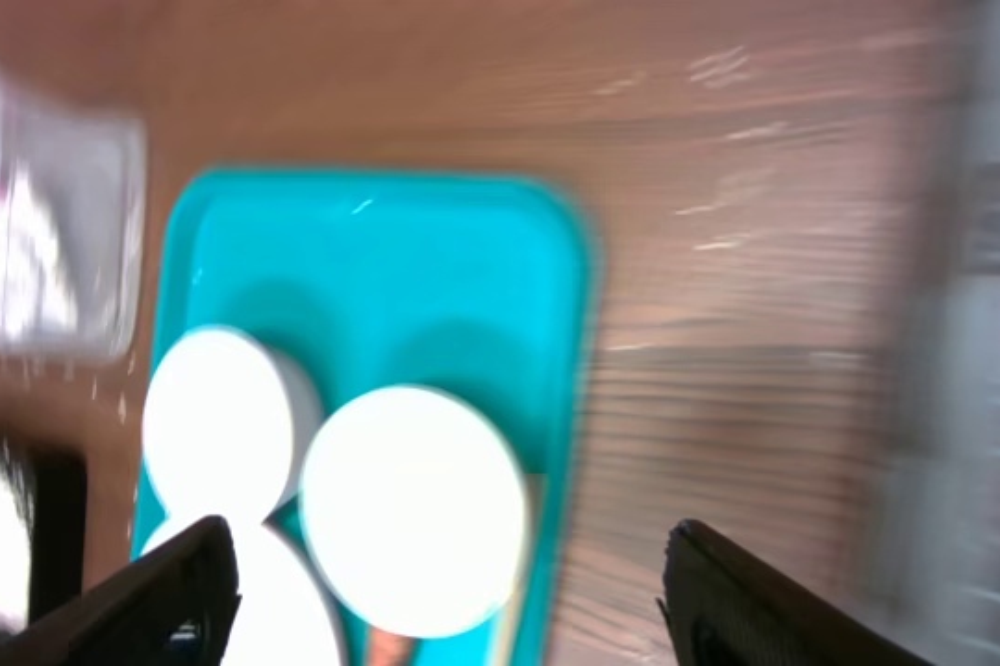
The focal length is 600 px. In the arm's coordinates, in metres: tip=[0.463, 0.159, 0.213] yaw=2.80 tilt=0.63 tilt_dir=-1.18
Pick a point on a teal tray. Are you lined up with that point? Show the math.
Teal tray: at (410, 278)
Spot straight below the gripper: (645, 413)
Offset right in the picture: about -0.130 m
Offset up in the picture: about 0.071 m
Picture right, in the arm's axes = (cos(yaw), sin(yaw)) = (cos(2.80), sin(2.80)) = (-0.942, 0.335)
Picture up, in the arm's axes = (-sin(yaw), cos(yaw)) = (-0.335, -0.942)
Move = offset right * picture right + offset up * picture up = -0.130 * (-0.942, 0.335) + 0.071 * (-0.335, -0.942) = (0.099, -0.110) m
Goal = tip + move = (0.463, 0.159) + (0.099, -0.110) = (0.562, 0.049) m
Length of the move = sqrt(0.099^2 + (-0.110)^2) = 0.148 m
Lined up (within 0.02 m)? 0.148 >= 0.02, so no
